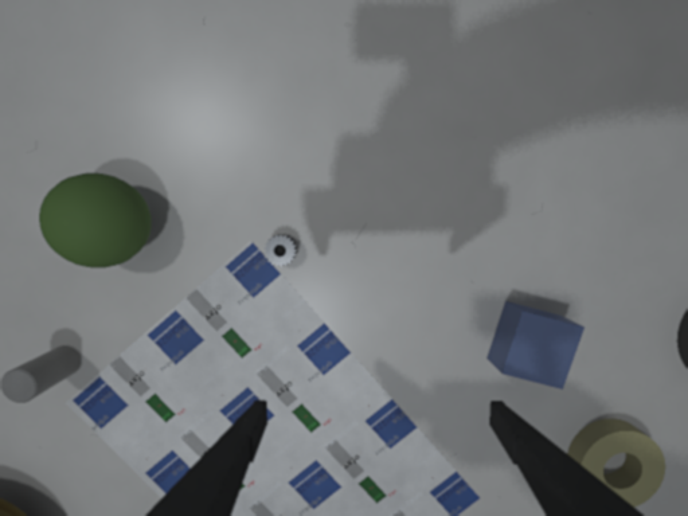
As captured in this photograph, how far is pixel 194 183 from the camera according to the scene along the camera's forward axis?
0.306 meters

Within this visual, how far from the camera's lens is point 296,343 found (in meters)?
0.323

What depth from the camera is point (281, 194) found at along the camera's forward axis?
12.11 inches

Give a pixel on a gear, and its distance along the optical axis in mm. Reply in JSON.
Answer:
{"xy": [277, 254], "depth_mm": 301}

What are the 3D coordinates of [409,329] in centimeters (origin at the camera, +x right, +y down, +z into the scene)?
(5.4, 5.9, 32.2)

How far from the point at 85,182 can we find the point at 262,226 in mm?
120

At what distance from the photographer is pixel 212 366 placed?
0.325 metres

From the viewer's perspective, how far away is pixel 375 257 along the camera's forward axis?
12.37 inches

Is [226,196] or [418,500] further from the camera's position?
[418,500]

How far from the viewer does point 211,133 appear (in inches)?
11.87

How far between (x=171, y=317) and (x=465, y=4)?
0.332 m

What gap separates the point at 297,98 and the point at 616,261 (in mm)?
284

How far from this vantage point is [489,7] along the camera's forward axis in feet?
0.955

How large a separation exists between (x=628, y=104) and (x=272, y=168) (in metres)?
0.278

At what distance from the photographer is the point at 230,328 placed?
0.321 metres

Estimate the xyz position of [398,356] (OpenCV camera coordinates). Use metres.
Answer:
(0.045, 0.082, 0.325)

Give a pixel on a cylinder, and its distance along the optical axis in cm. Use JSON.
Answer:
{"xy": [39, 374], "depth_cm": 28.0}

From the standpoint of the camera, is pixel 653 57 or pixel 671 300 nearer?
pixel 653 57

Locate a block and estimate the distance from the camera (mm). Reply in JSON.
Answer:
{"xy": [535, 344], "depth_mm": 291}

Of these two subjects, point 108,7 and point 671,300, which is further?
point 671,300

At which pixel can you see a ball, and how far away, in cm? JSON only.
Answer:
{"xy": [94, 221], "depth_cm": 24.7}
